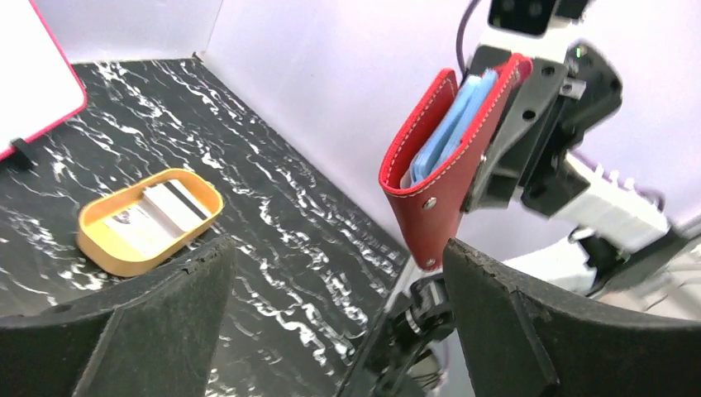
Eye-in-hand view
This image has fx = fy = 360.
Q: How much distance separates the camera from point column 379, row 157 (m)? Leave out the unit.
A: 0.819
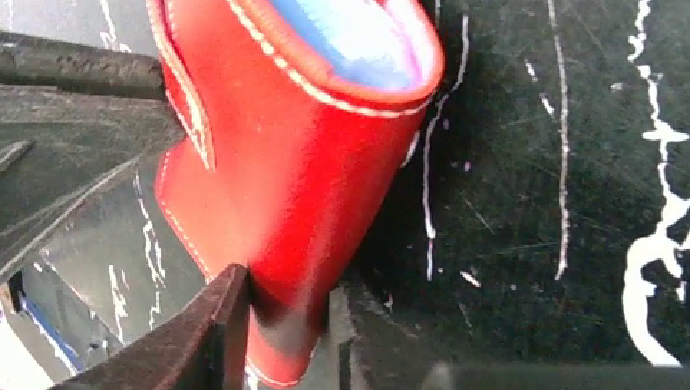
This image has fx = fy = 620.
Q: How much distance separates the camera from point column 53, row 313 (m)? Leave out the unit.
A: 0.370
